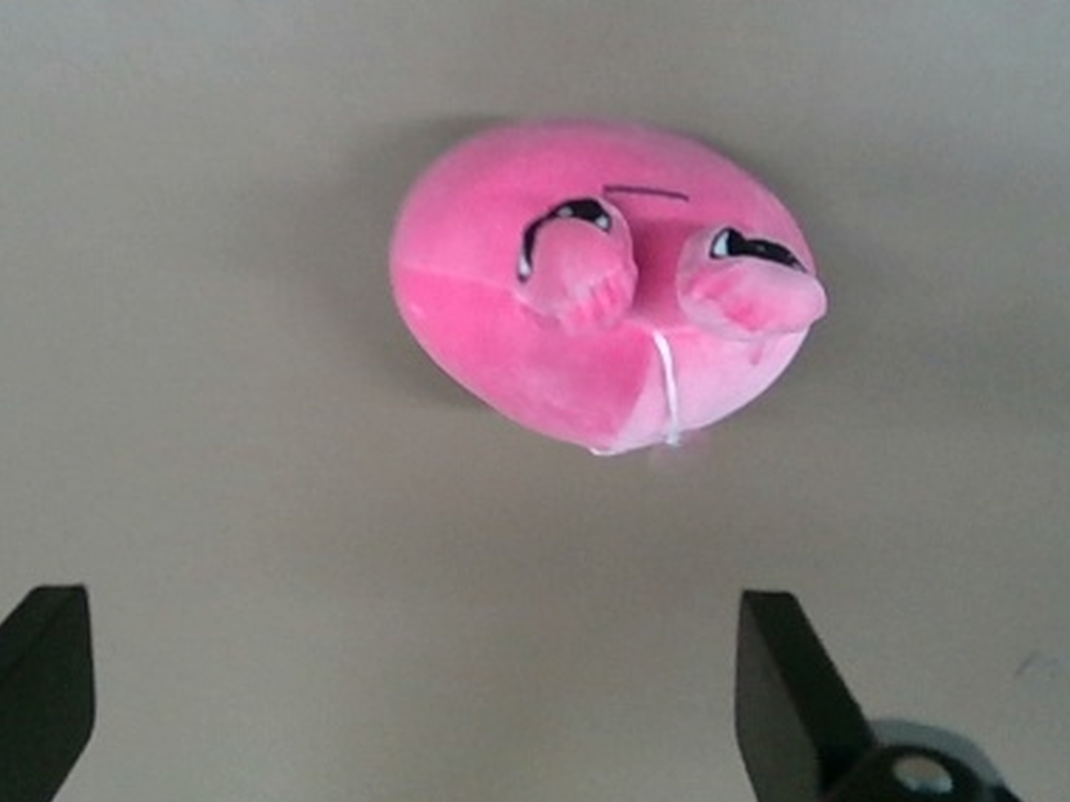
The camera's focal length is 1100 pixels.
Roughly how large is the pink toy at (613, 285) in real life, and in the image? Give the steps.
Physical span ≈ 17.7 cm
Edges: (432, 164), (763, 385)
Span in pixels = √((763 - 432)² + (385 - 164)²) = 398 px
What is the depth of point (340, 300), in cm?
57.8
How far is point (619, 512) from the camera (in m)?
0.608
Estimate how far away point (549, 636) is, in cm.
62.1
